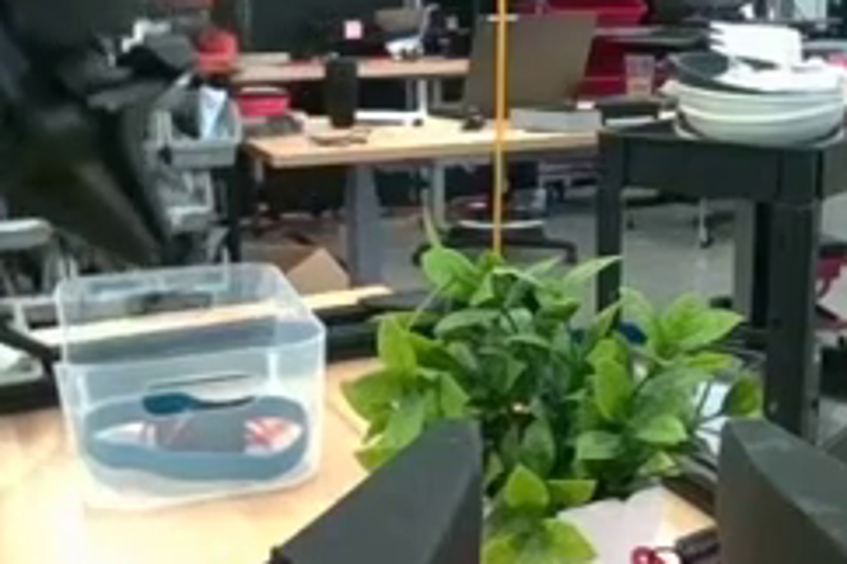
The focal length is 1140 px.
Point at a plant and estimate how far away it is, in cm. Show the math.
Pixel: (586, 397)
Opposite edges: (425, 268), (649, 485)
Size in pixels = √((649 − 425)² + (485 − 268)²) = 312 px
Real size ≈ 11.0 cm
Depth = focal length × real size / size in pixels = 1140 × 11.0 / 312 = 40.2 cm
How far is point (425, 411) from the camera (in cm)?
38.5
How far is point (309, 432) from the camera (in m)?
0.59
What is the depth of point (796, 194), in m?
1.89
